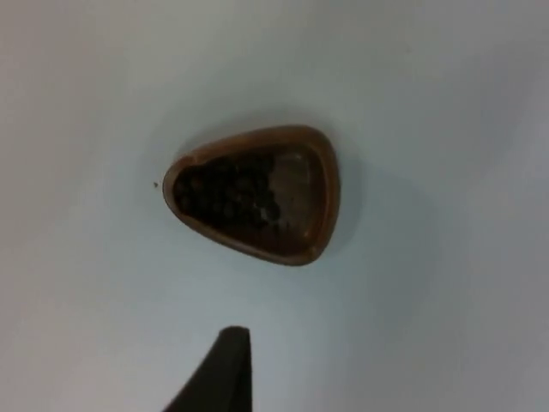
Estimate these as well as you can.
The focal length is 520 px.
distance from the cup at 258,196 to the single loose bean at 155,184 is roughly 5.9 centimeters
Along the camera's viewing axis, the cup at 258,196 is 29.4 centimeters out.
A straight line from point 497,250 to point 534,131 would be 7.0 centimeters long.
